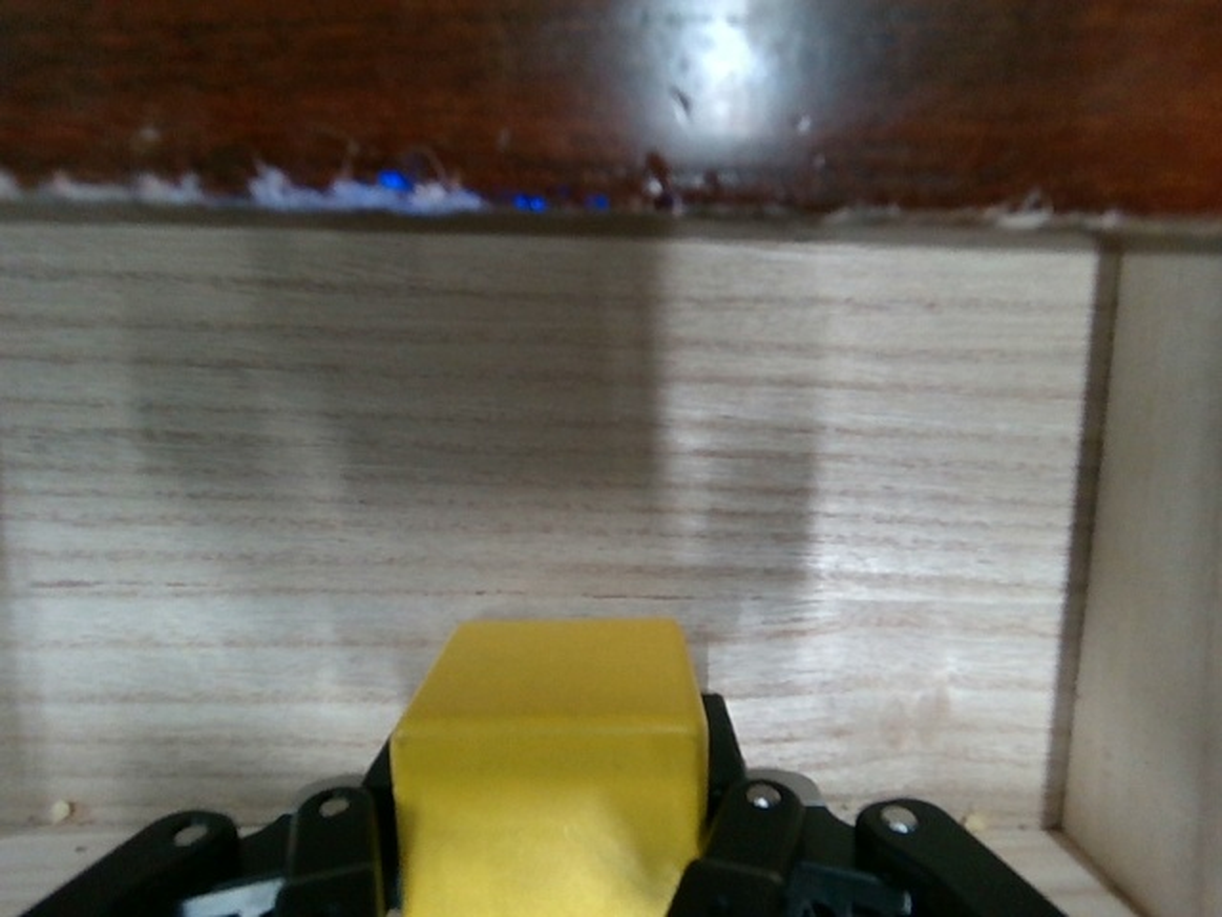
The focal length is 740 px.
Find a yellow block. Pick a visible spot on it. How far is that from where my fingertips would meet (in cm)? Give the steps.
Where the fingertips would meet: at (567, 730), depth ≈ 16.4 cm
Yellow block: at (548, 746), depth ≈ 11.4 cm
Ahead = object depth - fingertip depth = 11.4 - 16.4 = -5.0 cm
Right of the fingertips ≈ 0.0 cm
Down from the fingertips ≈ -1.6 cm
Straight-line distance = sqrt(ahead^2 + right^2 + down^2) = sqrt((-5.0)^2 + 0.0^2 + (-1.6)^2) = 5.2 cm
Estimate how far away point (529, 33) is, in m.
0.066
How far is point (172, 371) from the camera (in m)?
0.155
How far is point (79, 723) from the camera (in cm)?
16.3
